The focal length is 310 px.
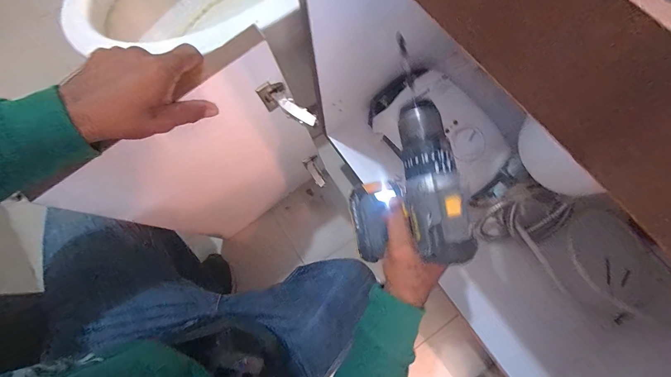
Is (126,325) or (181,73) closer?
(181,73)

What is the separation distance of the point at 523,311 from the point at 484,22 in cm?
55.9

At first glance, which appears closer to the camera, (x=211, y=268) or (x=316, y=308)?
(x=316, y=308)

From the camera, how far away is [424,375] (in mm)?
730

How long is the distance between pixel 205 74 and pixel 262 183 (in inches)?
13.57

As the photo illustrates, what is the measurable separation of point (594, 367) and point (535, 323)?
0.089 meters

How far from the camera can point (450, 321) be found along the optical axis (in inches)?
30.16

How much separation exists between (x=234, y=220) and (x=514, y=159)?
0.624 meters

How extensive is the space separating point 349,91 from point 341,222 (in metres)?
0.360

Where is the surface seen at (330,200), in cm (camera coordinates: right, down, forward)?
(-1.3, 3.2, 83.1)

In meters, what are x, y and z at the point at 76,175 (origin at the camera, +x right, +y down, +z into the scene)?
(-0.306, -0.015, 0.364)

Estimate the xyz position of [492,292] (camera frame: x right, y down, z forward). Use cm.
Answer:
(29.9, 19.8, 58.7)

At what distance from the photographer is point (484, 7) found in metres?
0.157

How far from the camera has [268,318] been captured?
0.537m

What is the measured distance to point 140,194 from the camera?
46.6cm

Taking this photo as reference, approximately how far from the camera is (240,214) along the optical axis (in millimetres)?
734

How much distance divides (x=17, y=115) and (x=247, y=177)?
36.7cm

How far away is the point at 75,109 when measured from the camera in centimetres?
28.6

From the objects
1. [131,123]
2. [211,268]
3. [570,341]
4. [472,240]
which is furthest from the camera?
[211,268]

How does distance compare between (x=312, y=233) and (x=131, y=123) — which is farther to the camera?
(x=312, y=233)

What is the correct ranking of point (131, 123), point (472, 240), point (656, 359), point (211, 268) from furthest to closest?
point (211, 268), point (656, 359), point (131, 123), point (472, 240)

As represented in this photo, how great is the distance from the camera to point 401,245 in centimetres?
31.6

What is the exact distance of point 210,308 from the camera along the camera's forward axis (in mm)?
509
